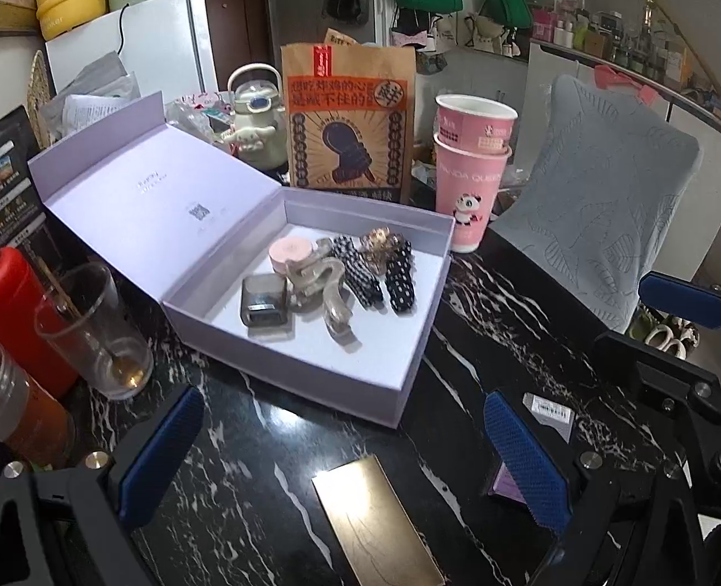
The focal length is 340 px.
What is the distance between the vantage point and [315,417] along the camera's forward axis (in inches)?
10.26

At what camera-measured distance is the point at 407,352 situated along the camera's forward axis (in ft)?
0.99

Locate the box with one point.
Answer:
[298,357]

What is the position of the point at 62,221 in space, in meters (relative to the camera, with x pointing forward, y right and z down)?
(0.258, -0.321, -0.077)

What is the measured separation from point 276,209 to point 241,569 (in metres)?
0.39

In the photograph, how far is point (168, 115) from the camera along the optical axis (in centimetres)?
43.7

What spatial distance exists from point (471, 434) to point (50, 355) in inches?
15.43

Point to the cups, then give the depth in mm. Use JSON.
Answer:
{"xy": [470, 179], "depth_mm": 327}

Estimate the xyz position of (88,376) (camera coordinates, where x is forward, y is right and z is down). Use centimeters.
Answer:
(22.0, -23.3, 7.4)

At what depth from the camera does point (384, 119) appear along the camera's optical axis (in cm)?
36.1

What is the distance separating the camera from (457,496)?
0.691 ft

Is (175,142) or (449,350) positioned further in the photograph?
(175,142)

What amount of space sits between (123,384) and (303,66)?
1.216 feet

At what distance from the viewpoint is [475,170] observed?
0.32m

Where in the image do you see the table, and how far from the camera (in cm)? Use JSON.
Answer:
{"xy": [253, 468], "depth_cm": 22.7}

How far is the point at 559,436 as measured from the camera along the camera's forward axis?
0.254 feet

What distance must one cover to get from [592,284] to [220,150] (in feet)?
2.72

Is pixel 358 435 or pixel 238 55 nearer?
pixel 358 435

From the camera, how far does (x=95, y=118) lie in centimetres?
38.4

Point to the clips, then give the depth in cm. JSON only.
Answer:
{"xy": [362, 273], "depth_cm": 32.7}

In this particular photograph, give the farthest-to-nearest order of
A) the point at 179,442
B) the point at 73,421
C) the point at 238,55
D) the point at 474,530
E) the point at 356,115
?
the point at 238,55 → the point at 356,115 → the point at 73,421 → the point at 474,530 → the point at 179,442
